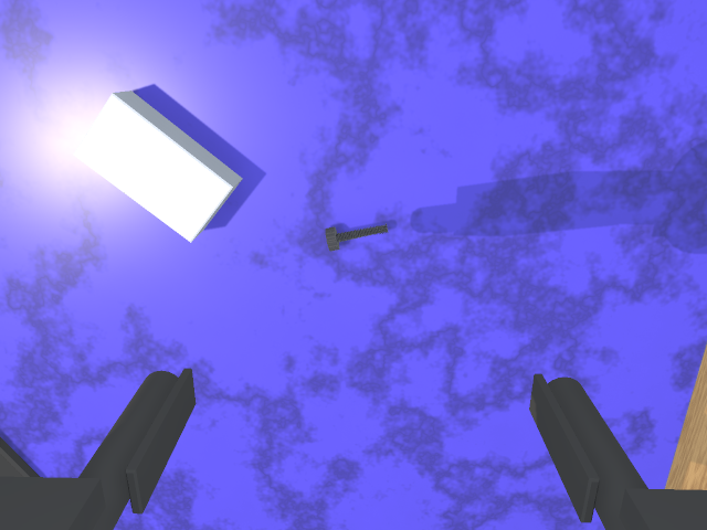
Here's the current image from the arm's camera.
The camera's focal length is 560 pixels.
**Question:** is the bolt at (341,236) closer than 170 millimetres to the camera
Return a boolean.
**Answer:** false

**Question:** Tell me the distance from the viewpoint to the box at (157,165). Answer in a sentence.
**Answer:** I'd estimate 259 millimetres.

**Question:** Can you tell if the surface at (692,105) is more than 100 millimetres away from the camera? Return a boolean.
**Answer:** true

**Question:** What's the 3D distance the surface at (539,11) to the bolt at (341,236)? Answer in a sentence.
**Answer:** It's about 139 millimetres.

**Question:** Let me know the depth of the surface at (655,286). Tell me briefly.
**Answer:** Depth: 296 millimetres.

**Question:** I need to know which of the surface at (421,114) and the surface at (116,415) is farther from the camera. Answer in a sentence.
**Answer:** The surface at (116,415) is further away.

**Question:** What's the distance from my viewpoint to the surface at (478,465)? Tell me briefly.
**Answer:** Estimated at 338 millimetres.

**Question:** Give the depth of the surface at (322,416) relative to the camera. Tell me briefly.
**Answer:** Maybe 330 millimetres.

